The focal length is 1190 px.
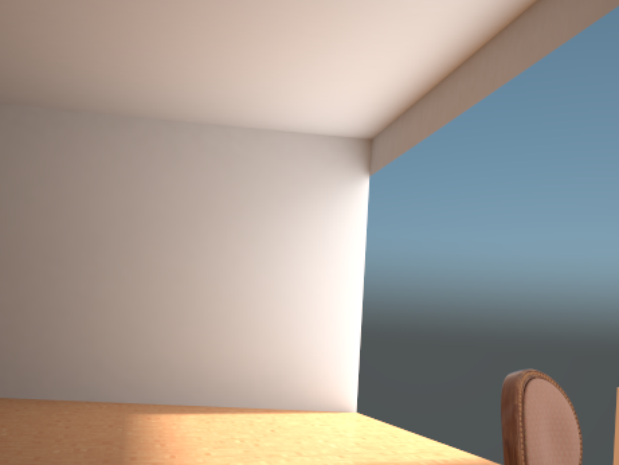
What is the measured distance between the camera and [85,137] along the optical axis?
17034 millimetres

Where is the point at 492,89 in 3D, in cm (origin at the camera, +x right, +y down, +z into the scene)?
(175, -136, 1140)

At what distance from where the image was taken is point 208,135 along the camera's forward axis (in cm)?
1728

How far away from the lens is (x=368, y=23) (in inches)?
448

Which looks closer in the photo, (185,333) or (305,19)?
(305,19)

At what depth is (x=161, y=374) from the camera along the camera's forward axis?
1690 cm

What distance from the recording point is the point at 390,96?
47.6ft

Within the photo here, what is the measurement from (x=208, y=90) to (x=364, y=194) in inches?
135

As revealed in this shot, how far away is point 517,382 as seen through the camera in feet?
9.81

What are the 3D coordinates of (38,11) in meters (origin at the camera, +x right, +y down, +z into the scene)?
(-2.57, -2.10, 11.91)

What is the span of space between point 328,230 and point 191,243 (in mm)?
1966

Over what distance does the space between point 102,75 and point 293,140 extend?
362cm

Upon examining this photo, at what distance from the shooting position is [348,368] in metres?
17.3

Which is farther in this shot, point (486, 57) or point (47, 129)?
point (47, 129)

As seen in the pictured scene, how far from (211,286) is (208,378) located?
1.30m

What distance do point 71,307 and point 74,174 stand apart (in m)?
1.84

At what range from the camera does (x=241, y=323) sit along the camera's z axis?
17.1m

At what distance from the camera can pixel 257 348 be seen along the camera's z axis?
1711cm

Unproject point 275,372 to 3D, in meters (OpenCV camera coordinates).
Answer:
(-0.48, 2.02, 17.11)

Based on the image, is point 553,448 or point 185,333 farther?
point 185,333

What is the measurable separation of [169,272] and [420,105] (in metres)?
4.68

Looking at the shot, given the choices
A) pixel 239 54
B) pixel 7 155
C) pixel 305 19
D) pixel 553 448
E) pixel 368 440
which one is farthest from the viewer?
pixel 7 155

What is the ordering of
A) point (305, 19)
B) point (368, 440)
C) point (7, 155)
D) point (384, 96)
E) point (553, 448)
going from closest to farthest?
point (553, 448) < point (305, 19) < point (368, 440) < point (384, 96) < point (7, 155)
